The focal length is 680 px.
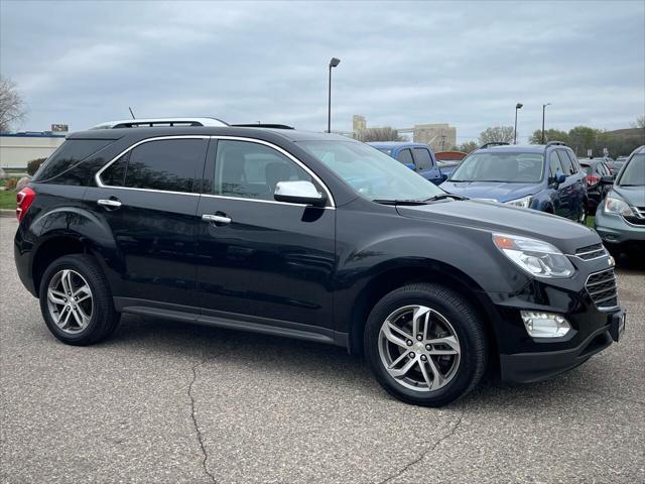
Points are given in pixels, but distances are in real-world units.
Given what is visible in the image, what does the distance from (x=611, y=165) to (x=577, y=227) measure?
36782 millimetres

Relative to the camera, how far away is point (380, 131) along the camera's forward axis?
210ft

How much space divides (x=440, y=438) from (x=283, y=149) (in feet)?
7.46

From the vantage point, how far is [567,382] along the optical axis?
4773 millimetres

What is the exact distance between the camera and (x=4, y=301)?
745cm

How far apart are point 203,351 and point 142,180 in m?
1.46

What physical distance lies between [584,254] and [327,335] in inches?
68.8

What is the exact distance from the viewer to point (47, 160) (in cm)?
599

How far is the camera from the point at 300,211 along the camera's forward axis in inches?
184

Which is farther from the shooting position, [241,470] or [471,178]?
[471,178]

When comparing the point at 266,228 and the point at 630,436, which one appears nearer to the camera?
the point at 630,436

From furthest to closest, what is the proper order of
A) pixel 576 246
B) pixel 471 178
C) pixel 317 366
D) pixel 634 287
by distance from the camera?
pixel 471 178 → pixel 634 287 → pixel 317 366 → pixel 576 246

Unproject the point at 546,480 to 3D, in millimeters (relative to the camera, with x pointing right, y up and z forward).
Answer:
(1097, -1166, 3334)

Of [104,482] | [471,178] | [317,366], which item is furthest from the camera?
[471,178]

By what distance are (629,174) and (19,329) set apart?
336 inches

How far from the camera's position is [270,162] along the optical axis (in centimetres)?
495

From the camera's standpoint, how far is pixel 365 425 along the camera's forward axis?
4027mm

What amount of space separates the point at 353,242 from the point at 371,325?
1.80ft

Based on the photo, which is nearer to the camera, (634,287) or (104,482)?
(104,482)

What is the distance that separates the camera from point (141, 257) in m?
5.26

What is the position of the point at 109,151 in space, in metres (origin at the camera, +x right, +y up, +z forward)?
(-1.76, 0.74, 5.62)

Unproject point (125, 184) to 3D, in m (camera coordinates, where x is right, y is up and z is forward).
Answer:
(-1.58, 0.47, 5.47)

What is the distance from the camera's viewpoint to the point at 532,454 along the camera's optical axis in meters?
3.62
